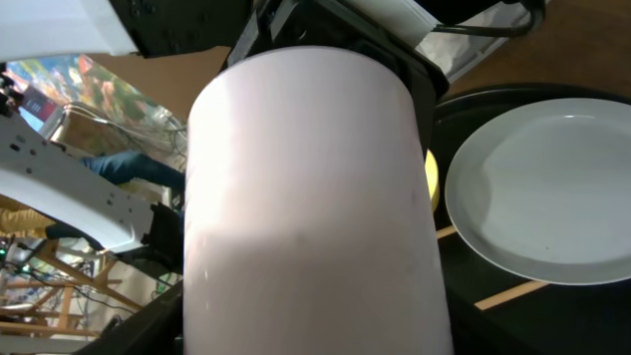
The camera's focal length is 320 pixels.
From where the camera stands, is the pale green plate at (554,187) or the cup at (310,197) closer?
The cup, it seems.
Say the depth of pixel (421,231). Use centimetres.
Somewhere near 7.2 centimetres.
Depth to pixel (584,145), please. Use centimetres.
Roughly 31.2 centimetres.
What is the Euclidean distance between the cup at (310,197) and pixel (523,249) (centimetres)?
It comes to 32.0 centimetres.
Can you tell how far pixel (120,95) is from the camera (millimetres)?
About 2607 millimetres from the camera.
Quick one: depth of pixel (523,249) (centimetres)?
The depth is 30.6 centimetres.
